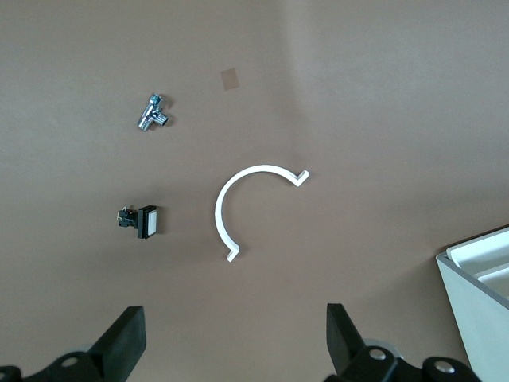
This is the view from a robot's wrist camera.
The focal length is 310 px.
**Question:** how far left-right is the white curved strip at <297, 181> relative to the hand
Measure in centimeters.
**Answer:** right by 7.6

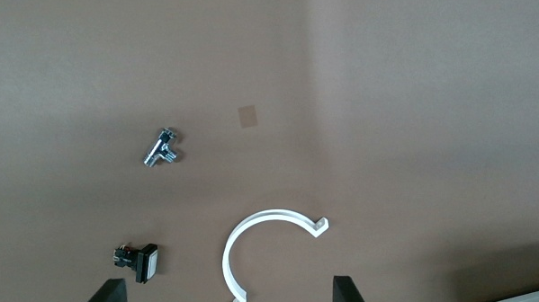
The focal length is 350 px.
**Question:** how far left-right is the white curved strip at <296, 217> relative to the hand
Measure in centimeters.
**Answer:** right by 7.3

